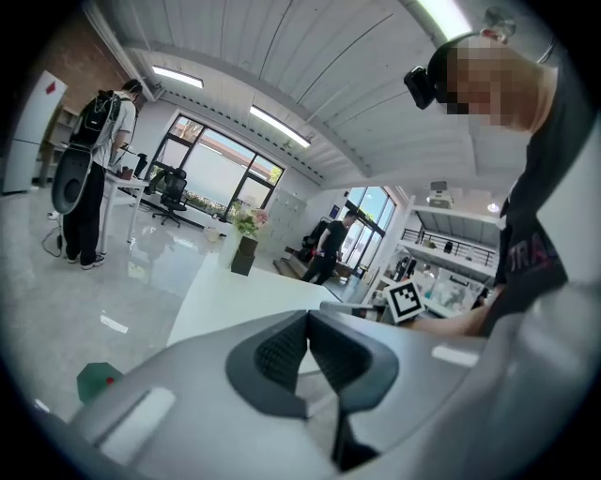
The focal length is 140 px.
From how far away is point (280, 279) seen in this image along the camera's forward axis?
75.9 centimetres

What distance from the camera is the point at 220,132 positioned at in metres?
2.854

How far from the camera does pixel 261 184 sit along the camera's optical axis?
375.4 cm

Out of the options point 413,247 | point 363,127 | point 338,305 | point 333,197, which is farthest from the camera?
point 333,197

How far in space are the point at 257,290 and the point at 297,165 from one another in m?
3.900

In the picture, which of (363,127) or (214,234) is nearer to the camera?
(363,127)

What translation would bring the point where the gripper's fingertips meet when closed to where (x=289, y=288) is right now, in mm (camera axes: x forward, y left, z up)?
(598, 87, -197)

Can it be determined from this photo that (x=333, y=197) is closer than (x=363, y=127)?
No

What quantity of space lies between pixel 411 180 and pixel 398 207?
12.535 feet

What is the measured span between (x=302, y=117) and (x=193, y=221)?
3.248 metres

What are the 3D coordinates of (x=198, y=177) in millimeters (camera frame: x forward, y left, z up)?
(2954, 2725, 1608)

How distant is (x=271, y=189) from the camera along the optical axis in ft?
12.783

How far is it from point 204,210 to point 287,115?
2981mm

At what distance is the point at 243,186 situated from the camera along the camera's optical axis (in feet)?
11.744

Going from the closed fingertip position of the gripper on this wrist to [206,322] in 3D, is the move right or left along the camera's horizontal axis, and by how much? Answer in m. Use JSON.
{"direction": "left", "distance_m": 0.242}

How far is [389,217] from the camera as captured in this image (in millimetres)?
5311

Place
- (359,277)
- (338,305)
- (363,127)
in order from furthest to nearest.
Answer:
(359,277) > (363,127) > (338,305)

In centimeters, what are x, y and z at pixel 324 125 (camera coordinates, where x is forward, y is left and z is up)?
(193.8, -32.0, 189.7)

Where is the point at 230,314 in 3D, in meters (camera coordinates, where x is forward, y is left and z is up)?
(0.339, 0.206, -0.207)

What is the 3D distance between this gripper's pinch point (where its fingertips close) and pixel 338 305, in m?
0.165

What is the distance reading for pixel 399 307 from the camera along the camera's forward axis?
0.202 m

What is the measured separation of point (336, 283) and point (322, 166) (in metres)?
3.109

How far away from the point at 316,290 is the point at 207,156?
162.81 inches

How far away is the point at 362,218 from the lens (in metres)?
5.026

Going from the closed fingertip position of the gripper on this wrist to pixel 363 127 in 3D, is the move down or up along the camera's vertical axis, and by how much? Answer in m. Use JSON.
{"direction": "up", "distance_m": 1.710}

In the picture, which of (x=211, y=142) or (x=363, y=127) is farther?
(x=211, y=142)

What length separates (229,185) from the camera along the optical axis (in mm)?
3367
